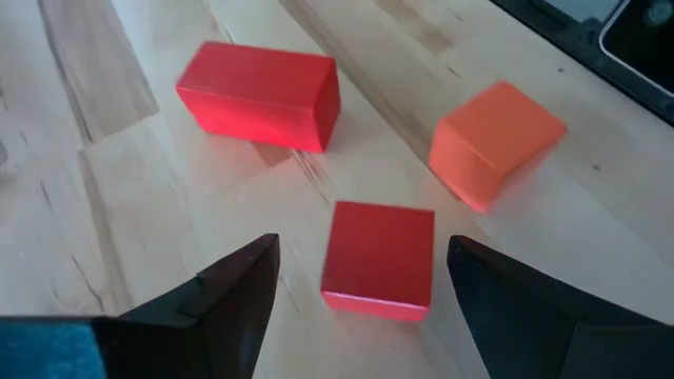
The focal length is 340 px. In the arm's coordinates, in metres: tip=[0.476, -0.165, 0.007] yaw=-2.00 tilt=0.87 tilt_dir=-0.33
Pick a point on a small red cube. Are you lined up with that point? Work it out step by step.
Small red cube: pixel (378, 259)
Going straight down, the gripper lands at: (370, 252)
Error right in the image ~ 0.002 m
Error up in the image ~ -0.005 m
Image right, in the arm's axes = (cos(yaw), sin(yaw)) = (cos(-2.00), sin(-2.00)) = (-0.416, -0.909)
Image up, in the arm's axes = (-sin(yaw), cos(yaw)) = (0.909, -0.416)
Move = error right * image right + error up * image up = 0.002 * (-0.416, -0.909) + (-0.005) * (0.909, -0.416) = (-0.005, 0.000) m
Goal = tip + move = (0.476, -0.165) + (-0.005, 0.000) = (0.471, -0.165) m
Distance to move = sqrt((-0.005)**2 + 0.000**2) = 0.005 m
Lined up (within 0.02 m)? 0.005 < 0.02, so yes
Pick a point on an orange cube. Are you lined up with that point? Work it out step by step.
Orange cube: pixel (495, 142)
Going straight down, the gripper lands at: (370, 252)
Error right in the image ~ 0.042 m
Error up in the image ~ 0.031 m
Image right, in the arm's axes = (cos(yaw), sin(yaw)) = (cos(-2.00), sin(-2.00)) = (-0.416, -0.909)
Image up, in the arm's axes = (-sin(yaw), cos(yaw)) = (0.909, -0.416)
Move = error right * image right + error up * image up = 0.042 * (-0.416, -0.909) + 0.031 * (0.909, -0.416) = (0.011, -0.051) m
Goal = tip + move = (0.476, -0.165) + (0.011, -0.051) = (0.487, -0.216) m
Distance to move = sqrt(0.011**2 + (-0.051)**2) = 0.052 m
Lined up (within 0.02 m)? 0.052 >= 0.02, so no
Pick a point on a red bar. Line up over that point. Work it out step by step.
Red bar: pixel (260, 95)
Going straight down, the gripper lands at: (370, 252)
Error right in the image ~ -0.039 m
Error up in the image ~ 0.060 m
Image right, in the arm's axes = (cos(yaw), sin(yaw)) = (cos(-2.00), sin(-2.00)) = (-0.416, -0.909)
Image up, in the arm's axes = (-sin(yaw), cos(yaw)) = (0.909, -0.416)
Move = error right * image right + error up * image up = -0.039 * (-0.416, -0.909) + 0.060 * (0.909, -0.416) = (0.071, 0.010) m
Goal = tip + move = (0.476, -0.165) + (0.071, 0.010) = (0.547, -0.155) m
Distance to move = sqrt(0.071**2 + 0.010**2) = 0.072 m
Lined up already (within 0.02 m)? 0.072 >= 0.02, so no
